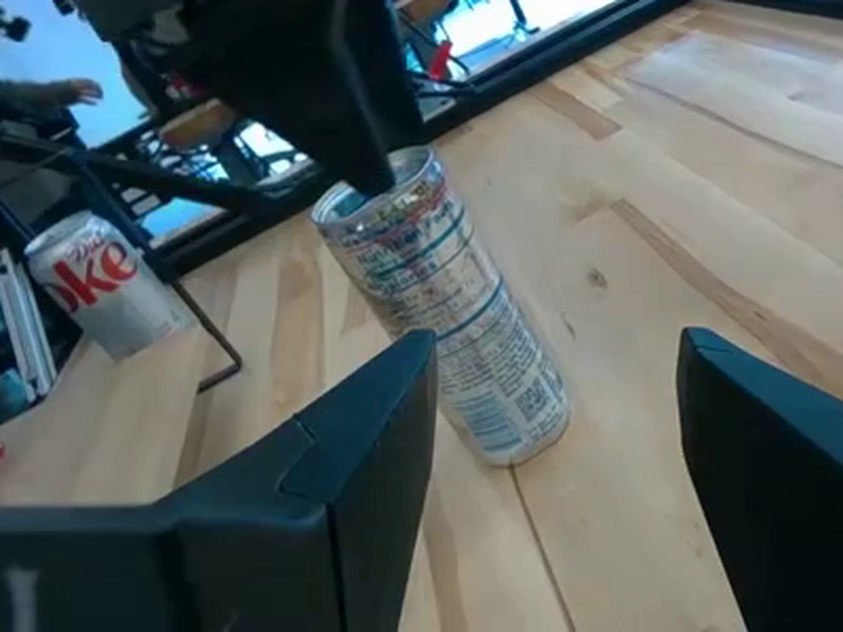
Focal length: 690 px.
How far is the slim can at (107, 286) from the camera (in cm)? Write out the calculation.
Real size ≈ 6.3 cm
Opposite edges: (75, 319), (139, 255)
Size in the image = √((139 − 75)² + (319 − 255)²) = 91 px
Depth = focal length × real size / size in the image = 690 × 6.3 / 91 = 47.8 cm
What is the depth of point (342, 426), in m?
0.073
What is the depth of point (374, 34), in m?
0.287
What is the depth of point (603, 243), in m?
0.418
